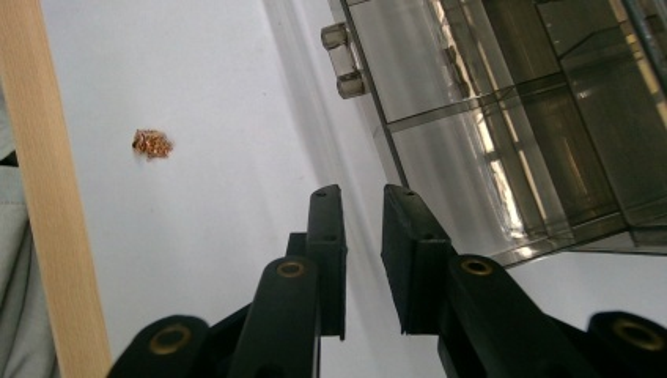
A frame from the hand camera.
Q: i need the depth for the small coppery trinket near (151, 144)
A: About 19.2 cm
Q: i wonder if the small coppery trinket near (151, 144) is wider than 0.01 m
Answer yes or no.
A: Yes
